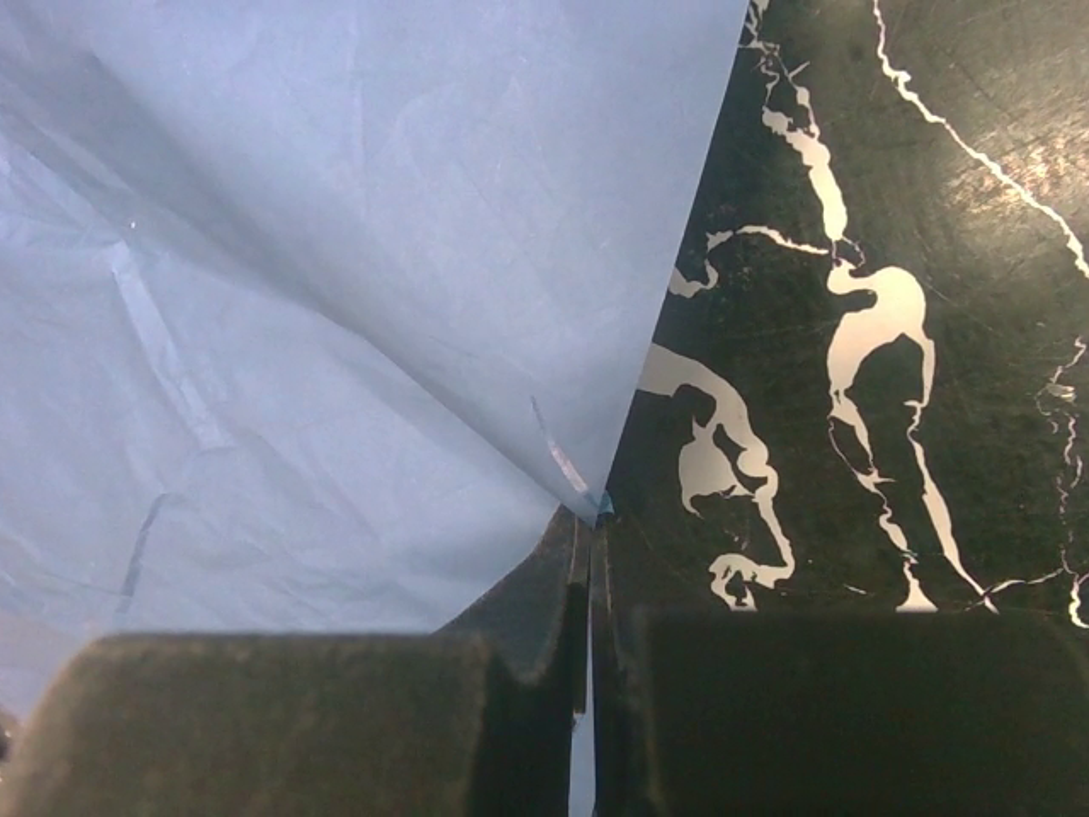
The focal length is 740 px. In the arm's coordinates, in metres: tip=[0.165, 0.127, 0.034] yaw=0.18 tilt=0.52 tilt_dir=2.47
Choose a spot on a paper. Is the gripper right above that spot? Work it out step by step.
Paper: at (279, 228)
Going straight down, the gripper lands at: (591, 465)
Gap right in the image ~ -0.073 m
Gap up in the image ~ 0.046 m
Image right, in the arm's axes = (cos(yaw), sin(yaw)) = (cos(0.18), sin(0.18)) = (0.984, 0.179)
Image up, in the arm's axes = (-sin(yaw), cos(yaw)) = (-0.179, 0.984)
Move = gap right * image right + gap up * image up = -0.073 * (0.984, 0.179) + 0.046 * (-0.179, 0.984) = (-0.080, 0.032) m
New position = tip + move = (0.165, 0.127) + (-0.080, 0.032) = (0.085, 0.159) m
Length of the move = sqrt((-0.080)**2 + 0.032**2) = 0.086 m
Lined up (within 0.02 m)? 0.086 >= 0.02, so no
